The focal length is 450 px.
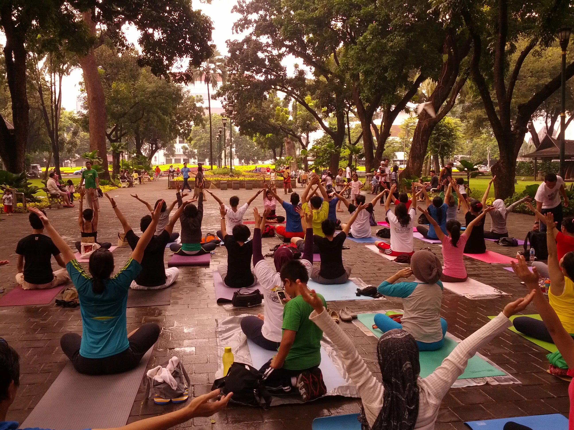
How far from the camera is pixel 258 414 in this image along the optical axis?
368cm

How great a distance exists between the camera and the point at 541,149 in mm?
32031

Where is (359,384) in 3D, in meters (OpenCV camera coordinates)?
(0.40, 0.94, 2.49)

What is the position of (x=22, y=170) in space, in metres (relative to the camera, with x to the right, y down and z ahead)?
(-10.22, -1.73, 17.36)

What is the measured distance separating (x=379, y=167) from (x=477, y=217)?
13.3 m

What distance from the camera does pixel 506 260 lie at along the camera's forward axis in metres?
9.04

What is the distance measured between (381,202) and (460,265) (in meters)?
12.6

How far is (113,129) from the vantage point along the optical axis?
110 ft

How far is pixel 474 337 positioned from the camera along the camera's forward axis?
2.58 meters

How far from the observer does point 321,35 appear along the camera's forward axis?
23.9m

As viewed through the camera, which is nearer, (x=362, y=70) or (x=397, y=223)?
(x=397, y=223)

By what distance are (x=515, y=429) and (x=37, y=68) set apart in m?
34.2

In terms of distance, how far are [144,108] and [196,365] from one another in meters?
31.2

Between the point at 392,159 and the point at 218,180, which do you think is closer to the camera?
the point at 218,180

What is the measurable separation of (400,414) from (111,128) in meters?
41.1

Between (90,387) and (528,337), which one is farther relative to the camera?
(528,337)

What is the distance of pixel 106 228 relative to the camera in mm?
12844

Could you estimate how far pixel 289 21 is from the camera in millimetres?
25172

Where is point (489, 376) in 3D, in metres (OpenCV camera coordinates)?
(1.94, 1.55, 4.31)

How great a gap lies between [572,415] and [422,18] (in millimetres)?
19607

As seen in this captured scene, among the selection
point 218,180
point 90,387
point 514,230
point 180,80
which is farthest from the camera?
point 218,180

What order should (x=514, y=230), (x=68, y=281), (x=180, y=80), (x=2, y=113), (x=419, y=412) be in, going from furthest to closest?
(x=2, y=113), (x=180, y=80), (x=514, y=230), (x=68, y=281), (x=419, y=412)

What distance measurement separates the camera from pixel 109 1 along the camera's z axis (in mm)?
15820
